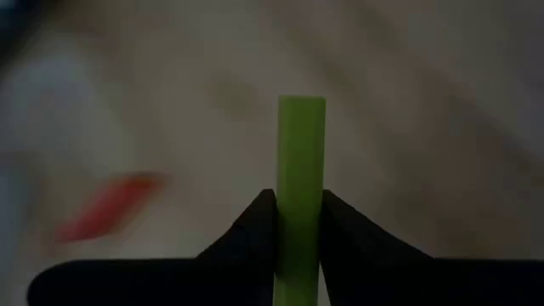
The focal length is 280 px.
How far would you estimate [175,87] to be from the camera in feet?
0.715

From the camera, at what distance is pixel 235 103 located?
7.66 inches

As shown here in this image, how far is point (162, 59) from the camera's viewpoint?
0.745 feet

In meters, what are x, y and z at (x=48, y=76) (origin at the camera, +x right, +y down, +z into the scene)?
(-0.238, -0.083, 0.288)

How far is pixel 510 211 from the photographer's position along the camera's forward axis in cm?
12.9

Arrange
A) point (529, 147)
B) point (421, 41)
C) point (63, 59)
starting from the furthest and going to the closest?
1. point (63, 59)
2. point (421, 41)
3. point (529, 147)

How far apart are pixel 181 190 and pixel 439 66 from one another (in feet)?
0.604

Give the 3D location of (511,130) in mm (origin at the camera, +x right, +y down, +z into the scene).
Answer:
(115, -12, 132)

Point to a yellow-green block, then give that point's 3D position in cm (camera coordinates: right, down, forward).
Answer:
(301, 161), at (0.8, 0.2, 8.5)

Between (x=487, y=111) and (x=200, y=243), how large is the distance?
0.189m

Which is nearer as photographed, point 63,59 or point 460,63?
point 460,63

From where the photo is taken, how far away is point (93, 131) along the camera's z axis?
25.0 cm

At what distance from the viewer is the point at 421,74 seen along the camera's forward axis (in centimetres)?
15.0

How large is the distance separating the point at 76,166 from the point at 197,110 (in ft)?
0.469

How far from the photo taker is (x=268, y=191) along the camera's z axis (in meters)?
0.103

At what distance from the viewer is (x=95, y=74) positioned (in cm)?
25.8

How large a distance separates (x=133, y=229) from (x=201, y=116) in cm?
10.7

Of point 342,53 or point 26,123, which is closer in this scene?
point 342,53
